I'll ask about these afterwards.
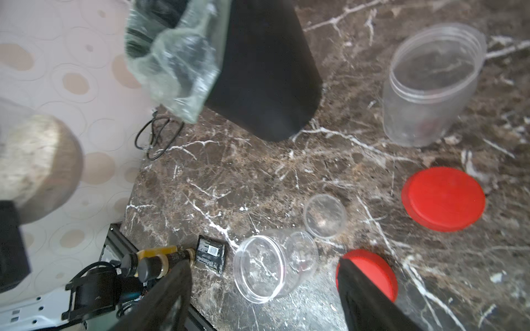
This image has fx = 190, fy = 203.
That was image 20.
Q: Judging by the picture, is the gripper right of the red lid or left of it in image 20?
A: Left
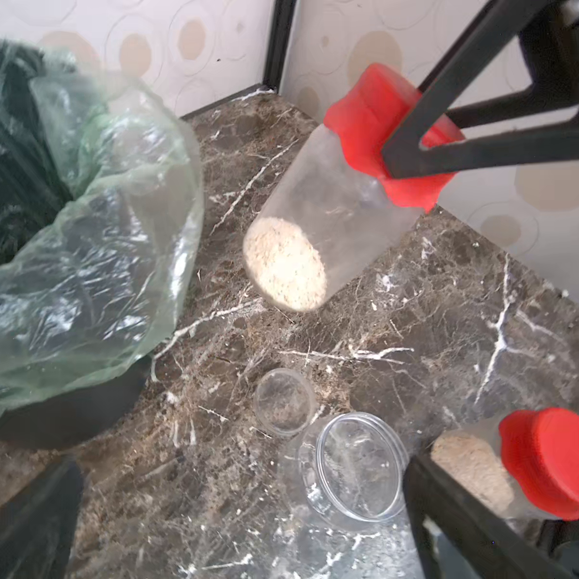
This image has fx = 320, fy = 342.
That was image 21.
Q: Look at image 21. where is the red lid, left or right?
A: Right
